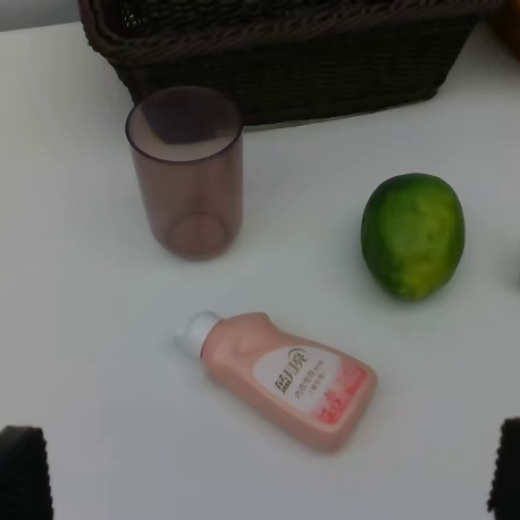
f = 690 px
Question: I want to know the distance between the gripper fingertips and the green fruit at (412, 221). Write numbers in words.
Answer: Thirty-one centimetres.

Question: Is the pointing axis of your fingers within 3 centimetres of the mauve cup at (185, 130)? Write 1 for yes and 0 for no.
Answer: 0

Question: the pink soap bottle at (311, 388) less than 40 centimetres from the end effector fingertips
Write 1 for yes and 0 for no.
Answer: 1

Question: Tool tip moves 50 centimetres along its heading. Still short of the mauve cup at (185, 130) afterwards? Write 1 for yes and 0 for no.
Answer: 0

